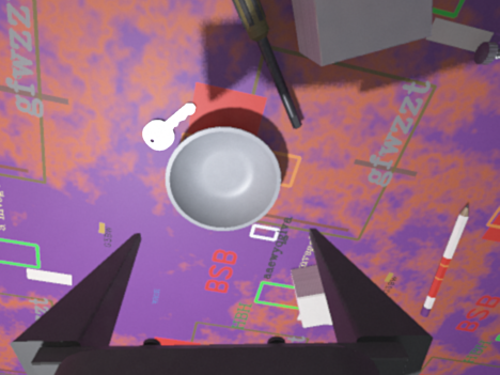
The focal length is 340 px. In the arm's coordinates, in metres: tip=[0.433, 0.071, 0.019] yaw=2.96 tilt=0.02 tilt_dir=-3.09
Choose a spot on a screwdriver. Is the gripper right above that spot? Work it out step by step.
Screwdriver: at (258, 32)
Going straight down, the gripper lands at: (225, 146)
Gap right in the image ≈ 0.025 m
Gap up in the image ≈ 0.079 m
Image right, in the arm's axes = (cos(yaw), sin(yaw)) = (cos(2.96), sin(2.96)) = (-0.984, 0.181)
Image up, in the arm's axes = (-sin(yaw), cos(yaw)) = (-0.181, -0.984)
Move = gap right × image right + gap up × image up = 0.025 × (-0.984, 0.181) + 0.079 × (-0.181, -0.984) = (-0.039, -0.073) m
Target = tip + move = (0.433, 0.071) + (-0.039, -0.073) = (0.394, -0.002) m
Distance to move = √((-0.039)² + (-0.073)²) = 0.083 m
Lined up (within 0.02 m)? 0.083 ≥ 0.02, so no
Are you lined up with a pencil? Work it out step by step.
Pencil: at (444, 261)
Going straight down, the gripper lands at: (225, 146)
Gap right in the image ≈ 0.201 m
Gap up in the image ≈ -0.124 m
Image right, in the arm's axes = (cos(yaw), sin(yaw)) = (cos(2.96), sin(2.96)) = (-0.984, 0.181)
Image up, in the arm's axes = (-sin(yaw), cos(yaw)) = (-0.181, -0.984)
Move = gap right × image right + gap up × image up = 0.201 × (-0.984, 0.181) + (-0.124) × (-0.181, -0.984) = (-0.175, 0.158) m
Target = tip + move = (0.433, 0.071) + (-0.175, 0.158) = (0.258, 0.229) m
Distance to move = √((-0.175)² + 0.158²) = 0.236 m
Lined up (within 0.02 m)? 0.236 ≥ 0.02, so no
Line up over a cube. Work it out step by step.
Cube: at (310, 296)
Going straight down, the gripper lands at: (225, 146)
Gap right in the image ≈ 0.068 m
Gap up in the image ≈ -0.130 m
Image right, in the arm's axes = (cos(yaw), sin(yaw)) = (cos(2.96), sin(2.96)) = (-0.984, 0.181)
Image up, in the arm's axes = (-sin(yaw), cos(yaw)) = (-0.181, -0.984)
Move = gap right × image right + gap up × image up = 0.068 × (-0.984, 0.181) + (-0.130) × (-0.181, -0.984) = (-0.043, 0.140) m
Target = tip + move = (0.433, 0.071) + (-0.043, 0.140) = (0.390, 0.211) m
Distance to move = √((-0.043)² + 0.140²) = 0.146 m
Lined up to begin with (within 0.02 m)? 0.146 ≥ 0.02, so no
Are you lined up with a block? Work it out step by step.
Block: at (358, 25)
Going straight down, the gripper lands at: (225, 146)
Gap right in the image ≈ 0.071 m
Gap up in the image ≈ 0.083 m
Image right, in the arm's axes = (cos(yaw), sin(yaw)) = (cos(2.96), sin(2.96)) = (-0.984, 0.181)
Image up, in the arm's axes = (-sin(yaw), cos(yaw)) = (-0.181, -0.984)
Move = gap right × image right + gap up × image up = 0.071 × (-0.984, 0.181) + 0.083 × (-0.181, -0.984) = (-0.085, -0.069) m
Target = tip + move = (0.433, 0.071) + (-0.085, -0.069) = (0.348, 0.002) m
Distance to move = √((-0.085)² + (-0.069)²) = 0.109 m
Lined up (within 0.02 m)? 0.109 ≥ 0.02, so no
